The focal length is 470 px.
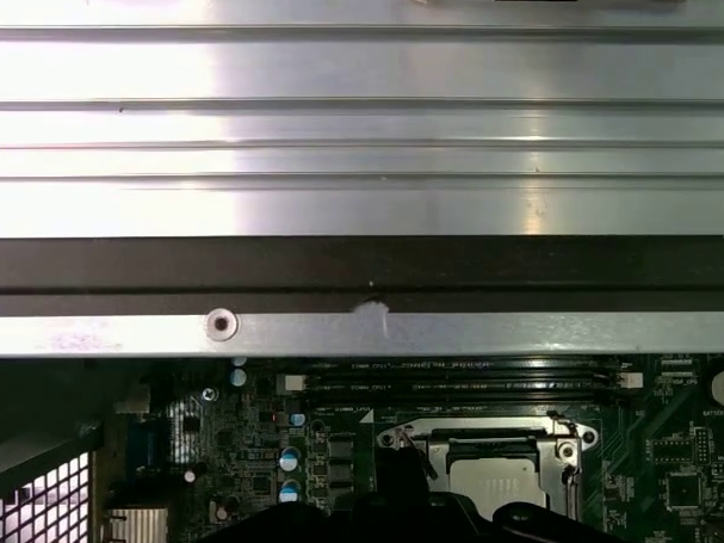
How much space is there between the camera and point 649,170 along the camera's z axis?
24.9 cm

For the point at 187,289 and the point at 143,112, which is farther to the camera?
the point at 143,112

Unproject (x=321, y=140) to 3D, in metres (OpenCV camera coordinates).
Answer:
(-0.021, -0.069, 0.251)

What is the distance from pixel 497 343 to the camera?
7.2cm

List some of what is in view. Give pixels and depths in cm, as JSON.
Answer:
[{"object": "cpu", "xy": [493, 474], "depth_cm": 20.7}]

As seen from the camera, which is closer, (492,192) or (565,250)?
(565,250)

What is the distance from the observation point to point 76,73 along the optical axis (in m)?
0.252

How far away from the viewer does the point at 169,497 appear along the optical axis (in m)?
0.195

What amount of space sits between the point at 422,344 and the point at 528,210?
199 millimetres

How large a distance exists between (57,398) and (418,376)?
0.465 feet

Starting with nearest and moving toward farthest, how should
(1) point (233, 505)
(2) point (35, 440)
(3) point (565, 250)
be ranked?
(3) point (565, 250) → (2) point (35, 440) → (1) point (233, 505)

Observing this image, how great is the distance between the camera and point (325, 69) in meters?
0.252

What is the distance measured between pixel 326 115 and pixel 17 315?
0.665 ft

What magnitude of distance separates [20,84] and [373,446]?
10.28 inches

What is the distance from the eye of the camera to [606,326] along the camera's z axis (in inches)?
2.85

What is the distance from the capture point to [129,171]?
25.1cm

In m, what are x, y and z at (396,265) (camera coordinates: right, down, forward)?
(0.005, -0.001, 0.071)

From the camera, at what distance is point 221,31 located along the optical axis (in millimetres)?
253
